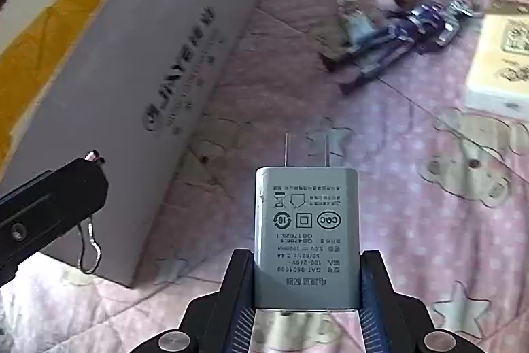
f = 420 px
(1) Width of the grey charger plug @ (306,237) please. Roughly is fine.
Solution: 3 cm.
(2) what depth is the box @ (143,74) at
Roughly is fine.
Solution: 24 cm.
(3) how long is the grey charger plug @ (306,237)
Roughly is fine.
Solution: 4 cm.
